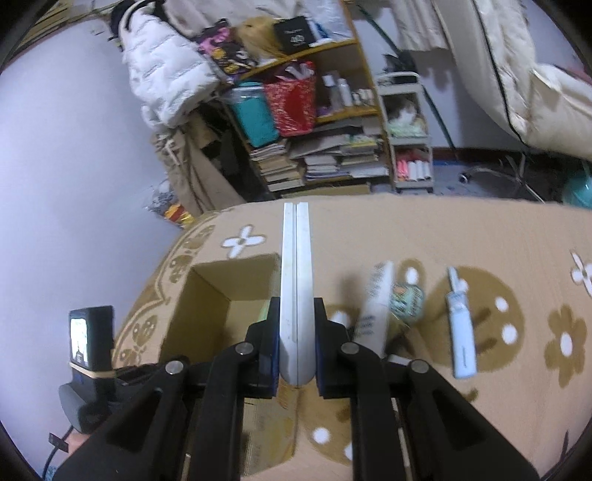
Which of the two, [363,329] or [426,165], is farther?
[426,165]

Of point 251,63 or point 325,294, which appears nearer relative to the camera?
point 325,294

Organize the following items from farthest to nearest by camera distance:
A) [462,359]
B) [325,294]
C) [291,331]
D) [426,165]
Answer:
[426,165]
[325,294]
[462,359]
[291,331]

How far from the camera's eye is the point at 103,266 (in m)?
0.917

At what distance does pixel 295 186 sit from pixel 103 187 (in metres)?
1.097

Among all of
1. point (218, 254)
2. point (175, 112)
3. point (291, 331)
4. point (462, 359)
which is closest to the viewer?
point (291, 331)

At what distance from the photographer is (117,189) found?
0.972 m

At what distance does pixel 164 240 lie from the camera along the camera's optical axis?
1254 mm

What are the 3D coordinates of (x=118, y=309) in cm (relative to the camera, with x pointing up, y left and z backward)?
(-39.0, 102.0, -97.7)

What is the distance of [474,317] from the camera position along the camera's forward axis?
0.716 feet

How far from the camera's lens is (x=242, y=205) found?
2.036 ft

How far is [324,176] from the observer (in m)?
1.131

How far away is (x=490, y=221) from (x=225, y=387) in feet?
1.461

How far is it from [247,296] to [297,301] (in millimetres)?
270

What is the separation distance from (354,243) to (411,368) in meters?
0.327

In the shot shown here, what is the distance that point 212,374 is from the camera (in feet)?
0.200

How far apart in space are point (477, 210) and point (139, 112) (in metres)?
1.650

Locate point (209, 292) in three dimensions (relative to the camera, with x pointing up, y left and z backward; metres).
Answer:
(-0.081, 0.135, -0.334)

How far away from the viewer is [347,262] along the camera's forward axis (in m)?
0.359

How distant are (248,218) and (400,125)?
77.3 cm

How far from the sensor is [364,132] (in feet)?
3.191

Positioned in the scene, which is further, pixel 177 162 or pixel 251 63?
pixel 177 162

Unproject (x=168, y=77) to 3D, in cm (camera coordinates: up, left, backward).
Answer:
(60.7, 46.7, -58.7)
